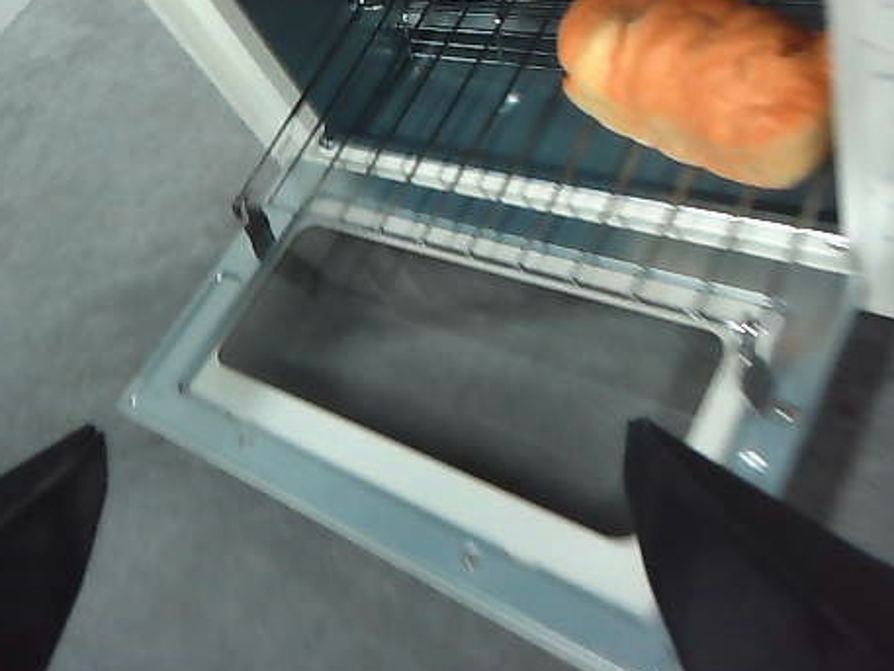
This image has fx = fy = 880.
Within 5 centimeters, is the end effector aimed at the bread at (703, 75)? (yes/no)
no
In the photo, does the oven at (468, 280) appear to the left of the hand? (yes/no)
no
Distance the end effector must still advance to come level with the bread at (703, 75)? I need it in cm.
18.2 centimeters
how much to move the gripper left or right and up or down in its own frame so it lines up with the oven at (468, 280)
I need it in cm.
5.3 centimeters to the right; 10.8 centimeters down
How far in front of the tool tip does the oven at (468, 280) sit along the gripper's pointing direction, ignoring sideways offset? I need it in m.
0.303 meters
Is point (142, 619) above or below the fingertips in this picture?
below
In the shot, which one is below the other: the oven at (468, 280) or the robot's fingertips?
the robot's fingertips
